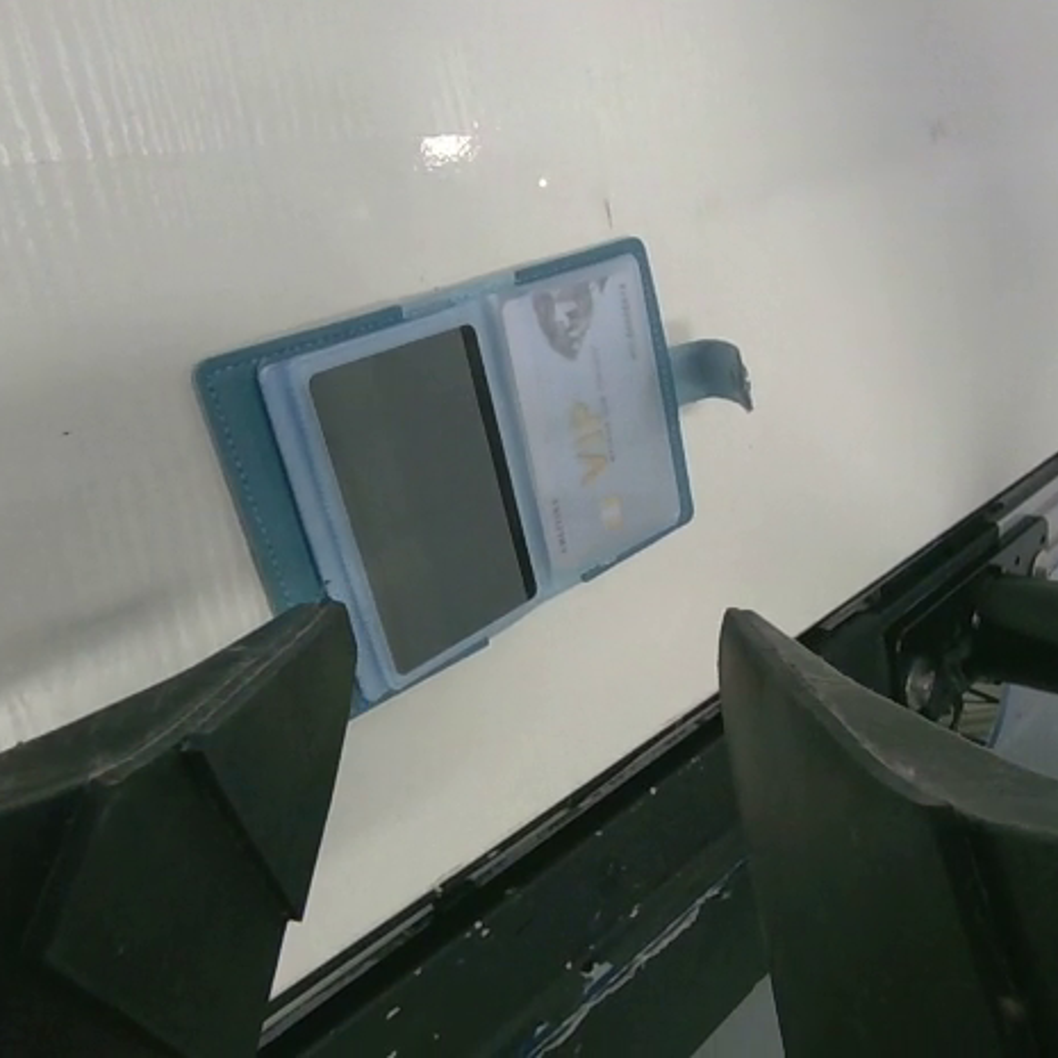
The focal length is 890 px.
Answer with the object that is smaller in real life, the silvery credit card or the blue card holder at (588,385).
the silvery credit card
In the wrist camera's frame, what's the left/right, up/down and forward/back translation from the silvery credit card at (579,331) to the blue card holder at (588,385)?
right by 0.3cm, down by 1.6cm and forward by 0.4cm
